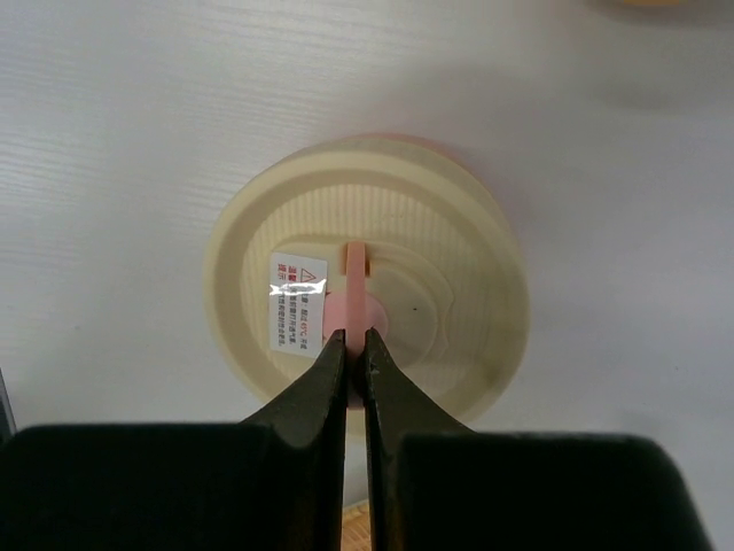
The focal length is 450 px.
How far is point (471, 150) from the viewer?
7.86 inches

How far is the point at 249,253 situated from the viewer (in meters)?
0.15

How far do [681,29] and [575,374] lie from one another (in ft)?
0.54

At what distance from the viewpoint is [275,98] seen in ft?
0.66

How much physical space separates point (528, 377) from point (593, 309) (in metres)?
0.05

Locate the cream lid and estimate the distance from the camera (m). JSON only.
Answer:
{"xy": [459, 230], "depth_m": 0.137}

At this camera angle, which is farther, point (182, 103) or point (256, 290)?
point (182, 103)

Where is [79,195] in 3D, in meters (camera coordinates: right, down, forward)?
(-0.149, -0.043, 0.230)

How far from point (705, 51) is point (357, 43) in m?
0.14

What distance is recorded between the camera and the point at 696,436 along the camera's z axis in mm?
249

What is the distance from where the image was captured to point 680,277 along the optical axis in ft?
0.70

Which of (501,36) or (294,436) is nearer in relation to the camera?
(294,436)

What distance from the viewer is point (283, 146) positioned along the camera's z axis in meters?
0.21

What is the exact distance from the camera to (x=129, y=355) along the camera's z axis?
27.0cm

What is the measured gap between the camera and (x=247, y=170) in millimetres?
215

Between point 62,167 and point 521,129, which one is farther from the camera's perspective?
point 62,167

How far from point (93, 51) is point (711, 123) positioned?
0.27 meters

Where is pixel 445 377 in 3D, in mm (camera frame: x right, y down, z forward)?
(28, 35, 161)
